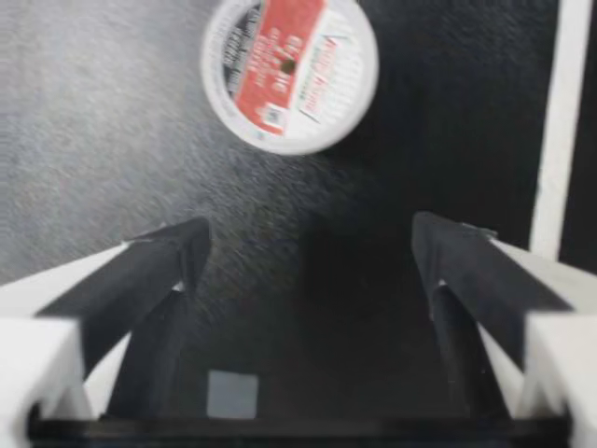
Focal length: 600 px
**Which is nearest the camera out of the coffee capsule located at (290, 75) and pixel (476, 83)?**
the coffee capsule located at (290, 75)

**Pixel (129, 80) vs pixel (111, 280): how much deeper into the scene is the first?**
0.131 m

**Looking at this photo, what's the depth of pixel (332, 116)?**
0.171 m

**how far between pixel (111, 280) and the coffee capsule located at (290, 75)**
0.106 m

